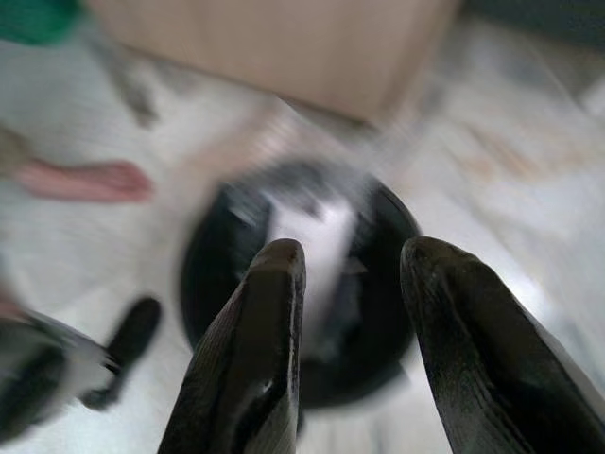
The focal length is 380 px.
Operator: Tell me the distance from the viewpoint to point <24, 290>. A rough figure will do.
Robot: About 71 cm.
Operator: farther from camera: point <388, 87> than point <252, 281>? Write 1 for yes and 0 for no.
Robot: 1
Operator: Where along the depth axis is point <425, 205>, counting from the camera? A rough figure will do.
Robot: Its depth is about 76 cm.
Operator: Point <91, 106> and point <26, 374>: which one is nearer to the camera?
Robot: Point <26, 374>, by the look of it.
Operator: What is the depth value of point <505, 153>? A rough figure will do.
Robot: 81 cm.
